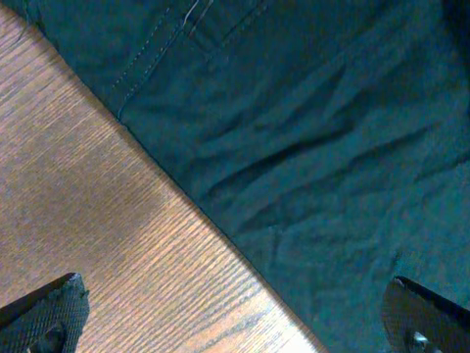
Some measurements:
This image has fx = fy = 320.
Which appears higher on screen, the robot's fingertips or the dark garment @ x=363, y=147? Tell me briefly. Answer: The dark garment @ x=363, y=147 is higher in the picture.
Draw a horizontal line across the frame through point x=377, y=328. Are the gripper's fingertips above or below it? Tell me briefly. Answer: In the frame, the gripper's fingertips are above point x=377, y=328.
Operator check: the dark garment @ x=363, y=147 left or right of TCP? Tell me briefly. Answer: Right, as far as I can tell.
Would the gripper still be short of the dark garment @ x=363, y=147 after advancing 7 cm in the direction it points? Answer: yep
